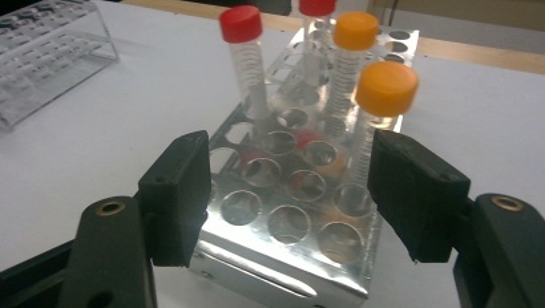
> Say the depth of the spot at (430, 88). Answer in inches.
about 12.8in
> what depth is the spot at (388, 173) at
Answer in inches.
about 3.6in
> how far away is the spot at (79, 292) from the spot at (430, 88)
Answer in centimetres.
about 36.0cm
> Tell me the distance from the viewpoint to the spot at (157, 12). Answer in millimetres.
about 496mm
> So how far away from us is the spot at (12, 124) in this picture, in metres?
about 0.290m
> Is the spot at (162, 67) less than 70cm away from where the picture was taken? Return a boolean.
true
